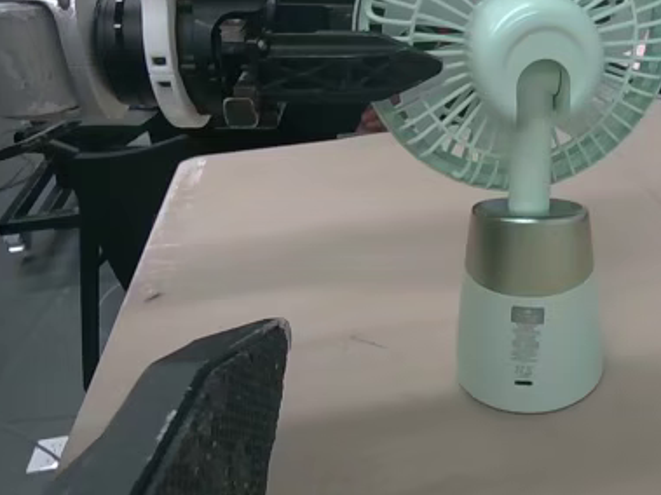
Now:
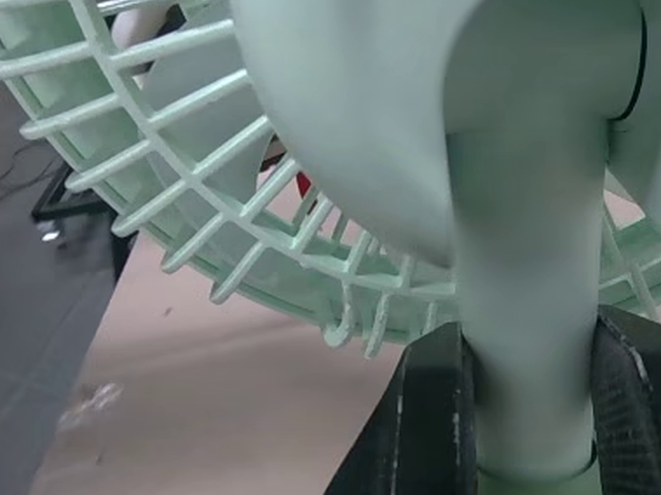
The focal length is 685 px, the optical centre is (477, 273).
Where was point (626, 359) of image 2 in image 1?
on the gripper
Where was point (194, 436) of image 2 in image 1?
out of view
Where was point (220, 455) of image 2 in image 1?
out of view
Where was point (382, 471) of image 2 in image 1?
on the gripper
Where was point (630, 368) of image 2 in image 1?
on the gripper
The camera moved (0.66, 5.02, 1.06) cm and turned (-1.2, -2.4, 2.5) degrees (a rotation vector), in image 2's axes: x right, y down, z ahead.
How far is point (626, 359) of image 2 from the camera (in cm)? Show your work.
Same point in image 1: it moves with the camera, so can't triangulate
Depth: about 7.5 cm
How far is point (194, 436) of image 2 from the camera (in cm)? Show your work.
Same point in image 1: out of view, so can't triangulate
Depth: about 27.7 cm
